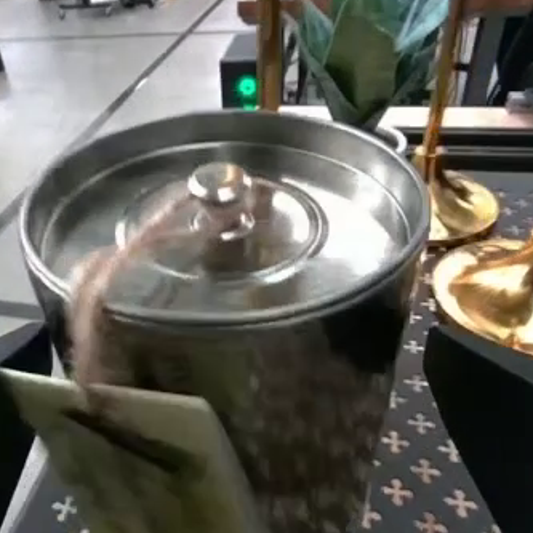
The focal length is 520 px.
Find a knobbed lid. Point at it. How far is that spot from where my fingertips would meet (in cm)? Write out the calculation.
Where the fingertips would meet: pixel (243, 359), depth ≈ 11.0 cm
Knobbed lid: pixel (226, 255), depth ≈ 9.4 cm
Forward = object depth - fingertip depth = 9.4 - 11.0 = -1.6 cm
Right of the fingertips ≈ -0.5 cm
Down from the fingertips ≈ -2.1 cm
Distance = sqrt(forward^2 + right^2 + down^2) = sqrt((-1.6)^2 + (-0.5)^2 + (-2.1)^2) = 2.7 cm
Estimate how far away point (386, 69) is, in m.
0.375
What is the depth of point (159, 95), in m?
3.214
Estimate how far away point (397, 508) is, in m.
0.128
